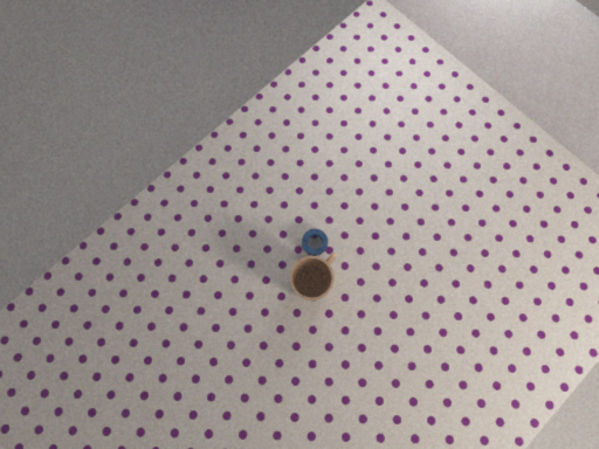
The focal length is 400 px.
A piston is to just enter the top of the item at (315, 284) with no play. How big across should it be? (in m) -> 0.075
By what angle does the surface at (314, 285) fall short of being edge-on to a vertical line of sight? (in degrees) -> 90
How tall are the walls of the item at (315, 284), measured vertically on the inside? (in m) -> 0.076
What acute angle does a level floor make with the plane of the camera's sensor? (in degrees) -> 14
